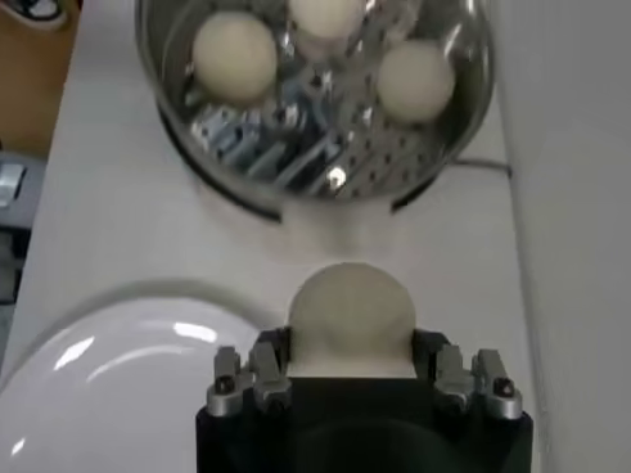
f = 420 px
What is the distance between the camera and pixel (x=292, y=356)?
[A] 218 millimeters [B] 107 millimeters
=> A
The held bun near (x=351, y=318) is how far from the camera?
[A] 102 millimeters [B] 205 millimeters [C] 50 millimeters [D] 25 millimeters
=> B
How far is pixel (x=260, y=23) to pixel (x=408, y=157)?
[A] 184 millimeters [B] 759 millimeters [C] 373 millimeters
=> A
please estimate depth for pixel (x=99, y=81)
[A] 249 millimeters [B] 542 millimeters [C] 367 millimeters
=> B
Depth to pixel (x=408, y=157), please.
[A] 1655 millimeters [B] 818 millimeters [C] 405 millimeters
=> C
